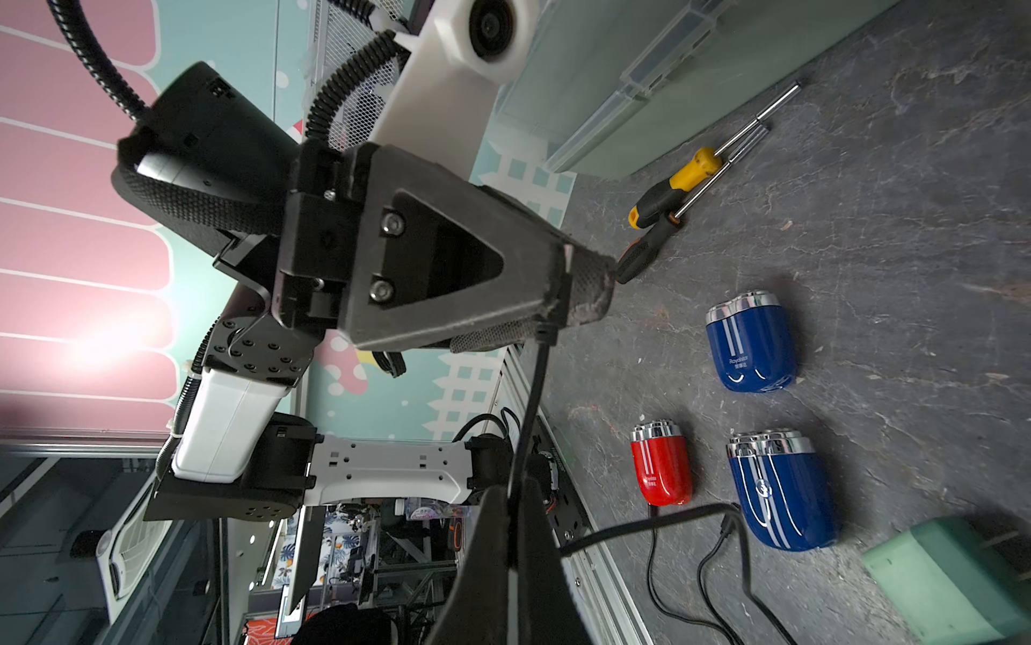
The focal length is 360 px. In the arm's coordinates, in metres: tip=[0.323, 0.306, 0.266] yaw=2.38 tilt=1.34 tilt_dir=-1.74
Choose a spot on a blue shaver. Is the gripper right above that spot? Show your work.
Blue shaver: pixel (775, 462)
Going straight down, the gripper lands at: (977, 520)
Offset right in the image ≈ -0.069 m
Offset up in the image ≈ 0.031 m
Image right, in the arm's axes = (cos(yaw), sin(yaw)) = (cos(2.38), sin(2.38)) = (-0.724, 0.690)
Image up, in the arm's axes = (-sin(yaw), cos(yaw)) = (-0.690, -0.724)
Move = offset right * image right + offset up * image up = -0.069 * (-0.724, 0.690) + 0.031 * (-0.690, -0.724) = (0.029, -0.070) m
Goal = tip + move = (0.323, 0.306) + (0.029, -0.070) = (0.352, 0.236) m
Length of the move = sqrt(0.029^2 + (-0.070)^2) = 0.076 m
Lined up (within 0.02 m)? 0.076 >= 0.02, so no
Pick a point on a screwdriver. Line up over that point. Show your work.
Screwdriver: pixel (667, 193)
Going straight down, the gripper lands at: (977, 520)
Offset right in the image ≈ -0.099 m
Offset up in the image ≈ 0.282 m
Image right, in the arm's axes = (cos(yaw), sin(yaw)) = (cos(2.38), sin(2.38)) = (-0.724, 0.690)
Image up, in the arm's axes = (-sin(yaw), cos(yaw)) = (-0.690, -0.724)
Move = offset right * image right + offset up * image up = -0.099 * (-0.724, 0.690) + 0.282 * (-0.690, -0.724) = (-0.123, -0.272) m
Goal = tip + move = (0.323, 0.306) + (-0.123, -0.272) = (0.200, 0.034) m
Length of the move = sqrt((-0.123)^2 + (-0.272)^2) = 0.299 m
Already lined up (within 0.02 m)? 0.299 >= 0.02, so no
